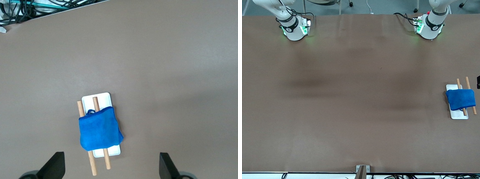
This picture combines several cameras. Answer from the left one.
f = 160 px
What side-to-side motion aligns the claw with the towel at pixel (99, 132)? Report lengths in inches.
2.3 inches to the left
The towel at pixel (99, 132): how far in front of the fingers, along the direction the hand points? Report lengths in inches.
12.4 inches
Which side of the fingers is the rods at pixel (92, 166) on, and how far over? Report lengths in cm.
8.2 centimetres to the left
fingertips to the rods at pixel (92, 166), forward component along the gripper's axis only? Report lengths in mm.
318 millimetres
